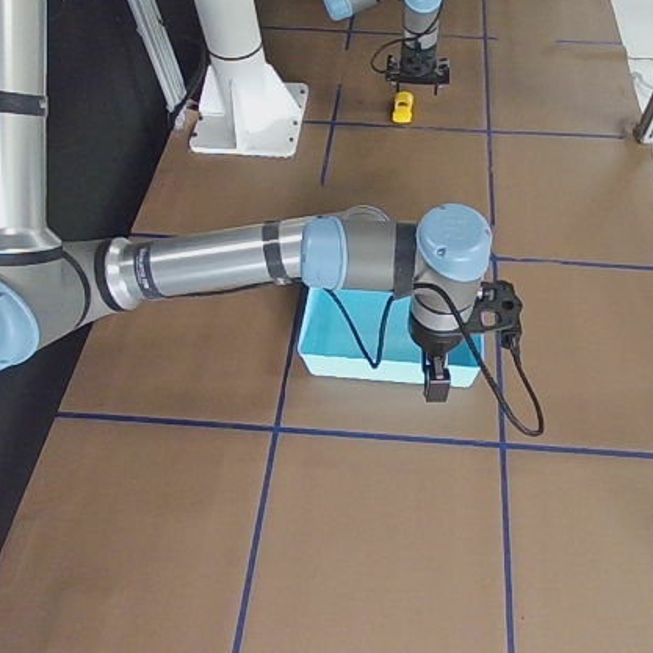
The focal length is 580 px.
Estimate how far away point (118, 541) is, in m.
0.921
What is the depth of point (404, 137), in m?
1.455
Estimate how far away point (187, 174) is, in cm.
137.8
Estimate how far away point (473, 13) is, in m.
1.773
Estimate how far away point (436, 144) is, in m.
1.444
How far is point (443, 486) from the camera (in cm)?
96.6
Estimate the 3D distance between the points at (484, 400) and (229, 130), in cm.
89.6
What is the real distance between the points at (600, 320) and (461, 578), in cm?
55.3
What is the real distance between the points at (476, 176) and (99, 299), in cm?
91.5
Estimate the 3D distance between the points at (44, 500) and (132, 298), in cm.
47.7
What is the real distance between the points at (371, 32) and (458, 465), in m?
1.275
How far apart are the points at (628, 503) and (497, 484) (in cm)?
21.5
